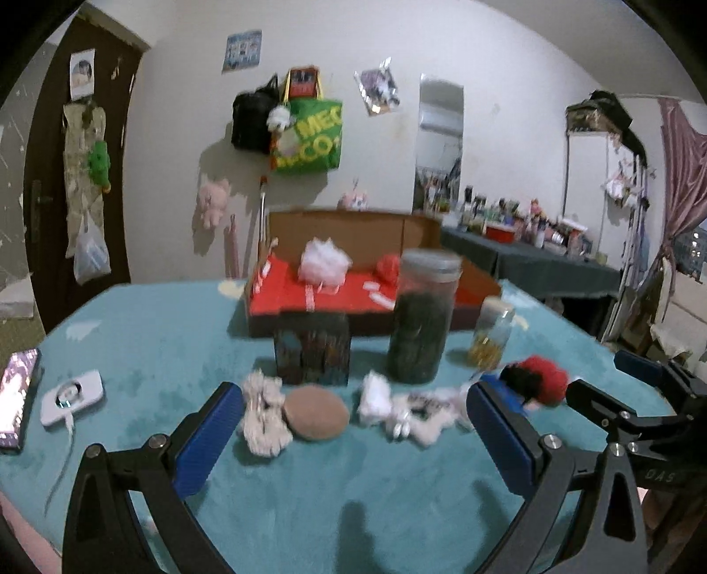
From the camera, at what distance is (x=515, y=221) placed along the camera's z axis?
1.198m

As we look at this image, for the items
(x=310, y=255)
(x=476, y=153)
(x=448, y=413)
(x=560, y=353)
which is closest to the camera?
(x=448, y=413)

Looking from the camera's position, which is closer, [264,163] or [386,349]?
[386,349]

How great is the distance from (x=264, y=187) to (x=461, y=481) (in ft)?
4.634

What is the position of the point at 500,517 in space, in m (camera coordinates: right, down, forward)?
(0.100, 0.144, 0.122)

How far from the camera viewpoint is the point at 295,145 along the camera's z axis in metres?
1.035

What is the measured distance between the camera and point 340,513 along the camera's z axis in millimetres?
135

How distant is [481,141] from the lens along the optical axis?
129.9 centimetres

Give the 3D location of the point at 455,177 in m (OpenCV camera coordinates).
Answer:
(0.594, -0.756, 1.380)

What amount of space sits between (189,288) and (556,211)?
2278 mm

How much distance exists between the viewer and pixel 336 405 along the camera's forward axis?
21.4 centimetres

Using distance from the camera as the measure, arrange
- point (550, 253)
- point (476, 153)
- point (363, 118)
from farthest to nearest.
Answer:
point (476, 153) > point (363, 118) > point (550, 253)

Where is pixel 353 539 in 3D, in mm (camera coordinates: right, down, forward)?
(-1, 140, 118)

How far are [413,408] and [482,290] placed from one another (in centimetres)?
26.5

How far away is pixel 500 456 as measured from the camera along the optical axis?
72mm

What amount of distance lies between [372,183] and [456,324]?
1.186m

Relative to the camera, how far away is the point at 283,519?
126 mm

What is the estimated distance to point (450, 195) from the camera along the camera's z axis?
1.423 meters

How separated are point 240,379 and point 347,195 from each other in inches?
49.56

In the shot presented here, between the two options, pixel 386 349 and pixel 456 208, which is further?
pixel 456 208

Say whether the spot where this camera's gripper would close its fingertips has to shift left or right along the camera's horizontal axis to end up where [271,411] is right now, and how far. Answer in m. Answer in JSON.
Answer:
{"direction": "left", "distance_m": 0.063}

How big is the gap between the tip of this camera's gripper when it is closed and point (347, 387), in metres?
0.133

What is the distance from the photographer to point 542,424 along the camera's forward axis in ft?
0.652

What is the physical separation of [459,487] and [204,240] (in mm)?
1538

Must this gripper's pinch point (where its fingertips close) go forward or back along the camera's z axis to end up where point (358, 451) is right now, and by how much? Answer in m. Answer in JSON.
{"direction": "forward", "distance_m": 0.054}

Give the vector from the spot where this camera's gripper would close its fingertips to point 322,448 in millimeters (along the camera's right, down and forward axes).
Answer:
(-24, 73, 54)

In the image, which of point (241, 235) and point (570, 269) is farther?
point (241, 235)
